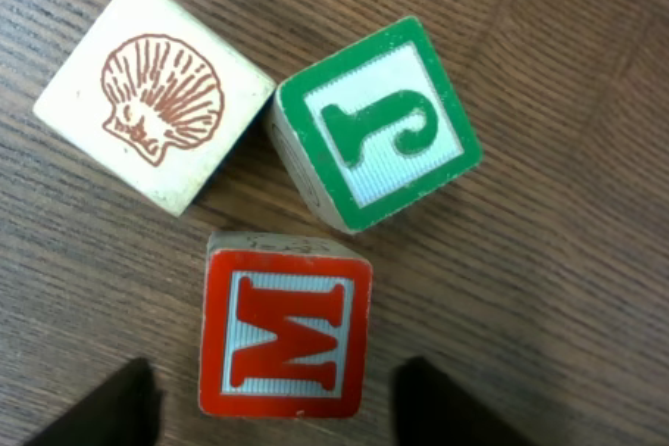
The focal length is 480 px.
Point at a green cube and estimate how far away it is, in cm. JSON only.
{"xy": [372, 134], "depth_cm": 8.5}
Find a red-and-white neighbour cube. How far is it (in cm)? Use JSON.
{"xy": [287, 292], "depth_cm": 8.4}
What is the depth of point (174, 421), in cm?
11.5
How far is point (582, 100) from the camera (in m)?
0.12
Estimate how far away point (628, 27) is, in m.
0.12
